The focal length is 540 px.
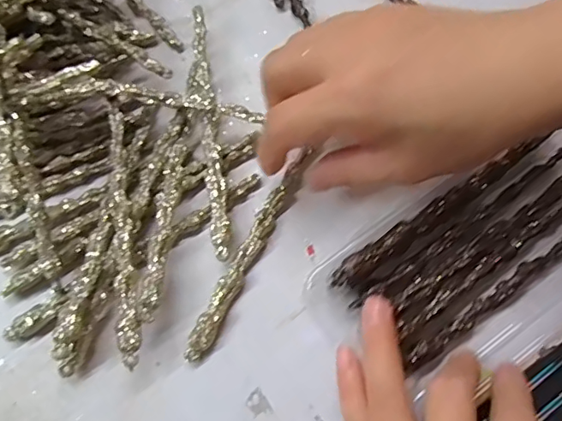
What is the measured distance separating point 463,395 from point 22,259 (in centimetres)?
23.1

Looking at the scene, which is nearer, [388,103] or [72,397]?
[388,103]

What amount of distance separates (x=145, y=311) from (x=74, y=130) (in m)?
0.114

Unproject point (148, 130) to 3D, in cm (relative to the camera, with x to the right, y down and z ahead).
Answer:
(-7.7, -4.7, 31.2)

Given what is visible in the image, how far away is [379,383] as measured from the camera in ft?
0.779

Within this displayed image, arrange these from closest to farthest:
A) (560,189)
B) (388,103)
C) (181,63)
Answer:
1. (388,103)
2. (560,189)
3. (181,63)

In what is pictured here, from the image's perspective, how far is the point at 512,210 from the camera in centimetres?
29.0

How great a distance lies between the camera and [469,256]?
28.1 centimetres

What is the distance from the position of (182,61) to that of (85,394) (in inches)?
7.87

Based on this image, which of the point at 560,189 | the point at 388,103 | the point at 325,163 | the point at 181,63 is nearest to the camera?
the point at 388,103

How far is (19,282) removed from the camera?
28.2 centimetres

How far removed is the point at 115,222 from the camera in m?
0.280

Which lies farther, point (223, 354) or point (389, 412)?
point (223, 354)

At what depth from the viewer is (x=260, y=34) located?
339mm

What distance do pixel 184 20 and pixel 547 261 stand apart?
256mm

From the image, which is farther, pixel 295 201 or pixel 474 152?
pixel 295 201

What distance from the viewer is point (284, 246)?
29.4 cm

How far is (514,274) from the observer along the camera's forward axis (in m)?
0.280

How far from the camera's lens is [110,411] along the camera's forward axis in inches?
10.69

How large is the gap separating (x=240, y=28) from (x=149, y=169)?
11.5cm

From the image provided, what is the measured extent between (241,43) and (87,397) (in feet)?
0.732

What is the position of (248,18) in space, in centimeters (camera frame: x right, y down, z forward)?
(-2.1, -12.3, 34.1)

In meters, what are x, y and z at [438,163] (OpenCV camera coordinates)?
(0.069, -0.021, 0.234)
